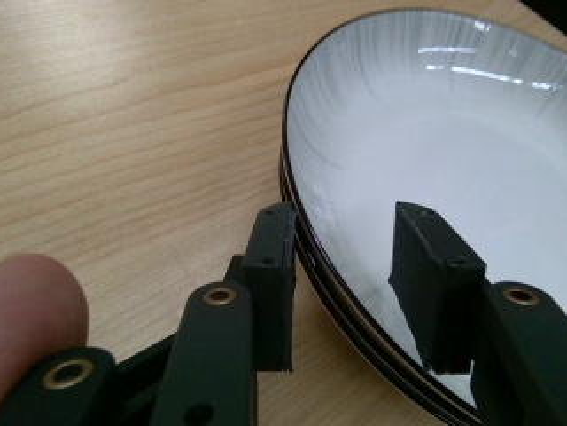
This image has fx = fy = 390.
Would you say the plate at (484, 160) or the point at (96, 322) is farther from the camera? The plate at (484, 160) is further.
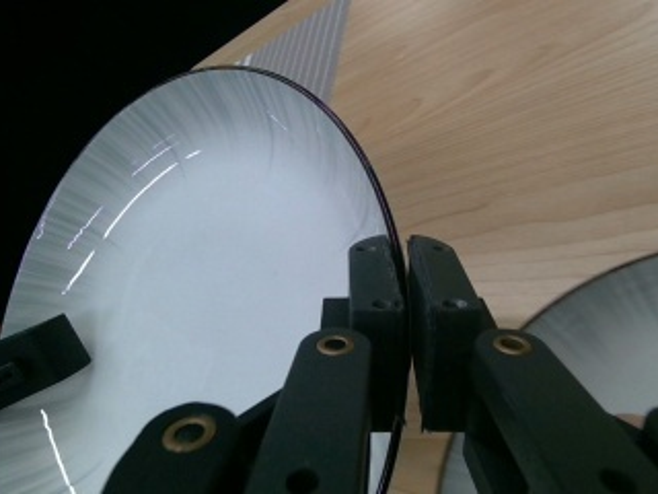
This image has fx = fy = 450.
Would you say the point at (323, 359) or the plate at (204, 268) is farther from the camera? The plate at (204, 268) is further.
